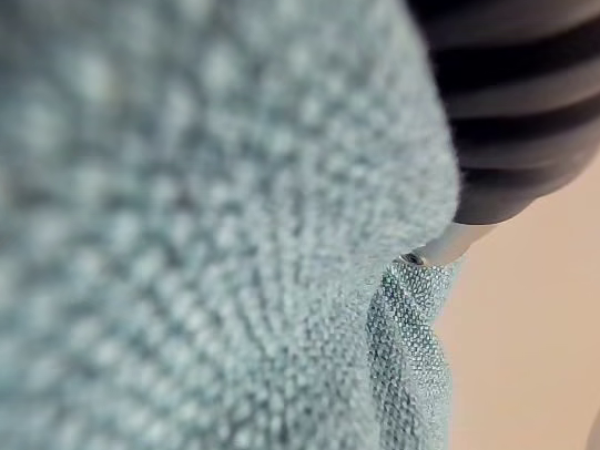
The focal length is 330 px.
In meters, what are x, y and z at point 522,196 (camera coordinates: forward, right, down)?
(0.075, 0.049, -0.006)

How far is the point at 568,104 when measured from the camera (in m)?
0.052

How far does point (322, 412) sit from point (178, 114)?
0.183 ft

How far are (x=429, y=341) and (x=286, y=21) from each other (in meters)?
0.095

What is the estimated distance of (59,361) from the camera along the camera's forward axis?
38 mm

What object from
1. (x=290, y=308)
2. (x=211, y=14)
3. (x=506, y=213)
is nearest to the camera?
(x=211, y=14)

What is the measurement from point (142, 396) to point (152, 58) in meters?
0.041

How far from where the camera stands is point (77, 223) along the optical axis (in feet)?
0.121

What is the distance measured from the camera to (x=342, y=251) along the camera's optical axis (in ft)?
0.199

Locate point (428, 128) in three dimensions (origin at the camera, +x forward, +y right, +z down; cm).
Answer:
(5.8, 2.2, -1.7)

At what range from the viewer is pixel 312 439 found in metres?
0.059

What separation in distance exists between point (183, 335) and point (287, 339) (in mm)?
21

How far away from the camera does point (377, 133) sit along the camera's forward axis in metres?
0.051

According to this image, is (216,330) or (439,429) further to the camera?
(439,429)

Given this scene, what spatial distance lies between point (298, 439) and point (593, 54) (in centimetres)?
7.3

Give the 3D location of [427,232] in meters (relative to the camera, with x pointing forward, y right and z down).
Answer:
(0.079, 0.030, 0.002)

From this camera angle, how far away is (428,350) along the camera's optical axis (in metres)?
0.100

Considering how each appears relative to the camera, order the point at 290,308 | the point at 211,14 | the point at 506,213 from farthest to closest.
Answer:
the point at 506,213 → the point at 290,308 → the point at 211,14

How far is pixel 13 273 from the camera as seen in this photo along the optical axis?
35 millimetres

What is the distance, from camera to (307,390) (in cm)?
6.2

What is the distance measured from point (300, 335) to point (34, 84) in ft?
0.174

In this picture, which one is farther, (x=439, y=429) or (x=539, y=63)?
(x=439, y=429)

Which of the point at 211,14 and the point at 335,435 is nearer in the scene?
the point at 211,14
